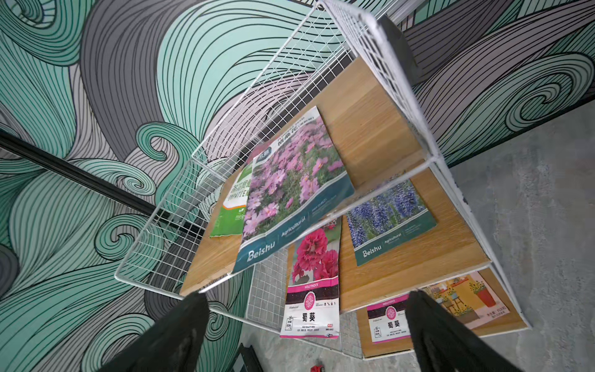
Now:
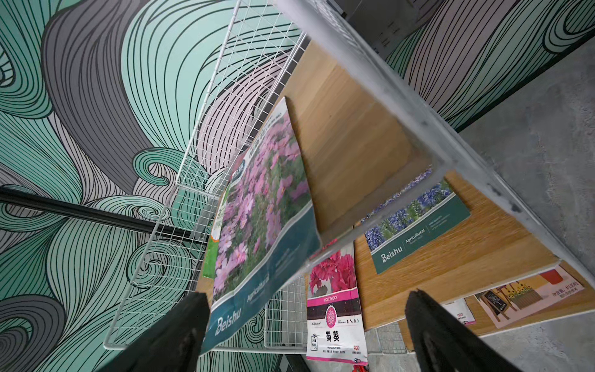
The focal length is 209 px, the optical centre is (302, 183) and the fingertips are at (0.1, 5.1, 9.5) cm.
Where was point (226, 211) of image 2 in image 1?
[252, 182]
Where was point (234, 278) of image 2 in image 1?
[264, 226]
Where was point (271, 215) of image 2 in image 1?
[307, 182]
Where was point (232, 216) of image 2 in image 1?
[259, 186]
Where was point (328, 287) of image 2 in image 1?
[310, 276]
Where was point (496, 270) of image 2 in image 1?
[449, 265]
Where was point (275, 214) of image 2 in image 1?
[310, 181]
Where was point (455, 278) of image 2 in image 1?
[419, 271]
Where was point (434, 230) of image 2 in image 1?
[408, 234]
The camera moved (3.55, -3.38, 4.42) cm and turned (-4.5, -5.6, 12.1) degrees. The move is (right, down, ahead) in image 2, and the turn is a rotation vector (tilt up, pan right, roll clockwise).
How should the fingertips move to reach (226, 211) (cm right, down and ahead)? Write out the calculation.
In image 1: (252, 182)
Lens distortion: small
Corrected for the turn = (252, 182) rotated by (4.5, 5.6, -12.1) degrees = (272, 174)
Shift in x = 272 - 226 = 46 px
Pixels from centre = 272 - 302 = -30 px
Depth = (focal length * move right - pixels from centre * move ahead) / shift = (209 * 3.55 - (-30) * 4.42) / 46 = (741.95 - (-132.6)) / 46 = 874.55 / 46 = 19.0 cm
Right of the camera = (x - centre x) * depth / focal length = (226 - 302) * 19.0 / 209 = -6.9 cm
Down from the camera = (y - centre y) * depth / focal length = (211 - 183) * 19.0 / 209 = 2.5 cm
Offset = (right, down, depth) - fingertips = (-6.9, 2.5, 19.0) - (0.1, 5.1, 9.5) = (-7.0, -2.6, 9.5) cm
Between the fingers? no
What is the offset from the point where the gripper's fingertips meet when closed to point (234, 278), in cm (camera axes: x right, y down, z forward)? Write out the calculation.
In image 1: (264, 226)
Lens distortion: small
Corrected for the turn = (264, 226) rotated by (4.5, 5.6, -12.1) degrees = (293, 214)
Shift in y = 214 - 278 = -64 px
Pixels from centre = 214 - 183 = 31 px
Depth = (focal length * move down - pixels from centre * move ahead) / shift = (209 * (-3.38) - 31 * 4.42) / (-64) = (-706.42 - 137.02) / (-64) = -843.44 / (-64) = 13.2 cm
Right of the camera ~ -4.3 cm
Down from the camera ~ 5.6 cm
Offset = (right, down, depth) - fingertips = (-4.3, 5.6, 13.2) - (0.1, 5.1, 9.5) = (-4.4, 0.5, 3.7) cm
Between the fingers? no
